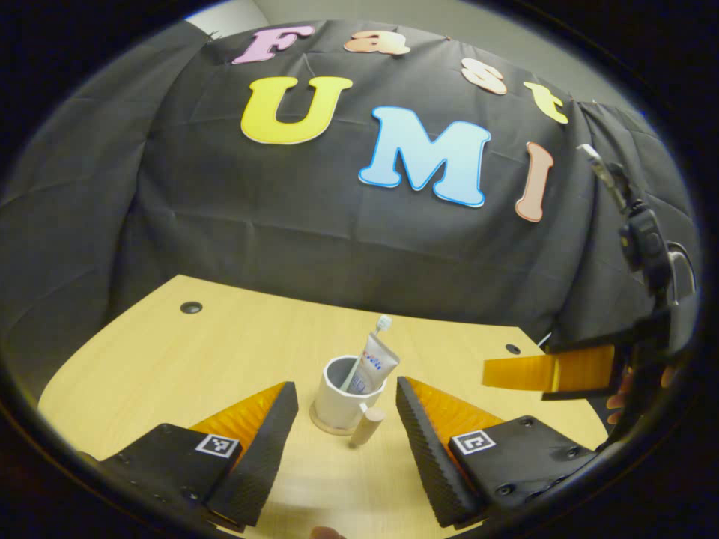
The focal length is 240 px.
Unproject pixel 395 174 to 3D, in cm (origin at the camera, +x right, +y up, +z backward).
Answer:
(11.9, 34.7, -70.7)

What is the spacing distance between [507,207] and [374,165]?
51.6cm

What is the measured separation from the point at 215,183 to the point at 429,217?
744mm

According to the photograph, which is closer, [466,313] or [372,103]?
[372,103]

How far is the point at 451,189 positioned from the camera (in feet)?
2.38

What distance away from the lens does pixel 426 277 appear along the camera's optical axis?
802 millimetres

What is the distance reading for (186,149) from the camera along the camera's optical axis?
2.043 feet

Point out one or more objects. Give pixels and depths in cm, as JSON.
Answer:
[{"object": "cup", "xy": [338, 400], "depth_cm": 27.5}, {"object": "coaster", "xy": [324, 427], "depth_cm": 30.0}, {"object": "wooden handle", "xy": [366, 427], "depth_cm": 24.5}, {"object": "tabletop", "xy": [225, 352], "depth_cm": 42.2}, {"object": "toothbrush", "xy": [381, 326], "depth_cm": 35.1}]

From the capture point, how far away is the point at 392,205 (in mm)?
734

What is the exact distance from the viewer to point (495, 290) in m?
0.83

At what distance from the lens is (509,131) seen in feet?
2.15

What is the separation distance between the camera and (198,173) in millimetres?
658

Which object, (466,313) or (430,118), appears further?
(466,313)

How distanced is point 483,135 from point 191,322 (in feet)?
3.77

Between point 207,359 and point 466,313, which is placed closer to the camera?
point 207,359

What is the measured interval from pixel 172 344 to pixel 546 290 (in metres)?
1.34

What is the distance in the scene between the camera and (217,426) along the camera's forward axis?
0.244 ft

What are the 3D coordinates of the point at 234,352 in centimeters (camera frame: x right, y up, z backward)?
(-26.6, -19.9, -43.2)
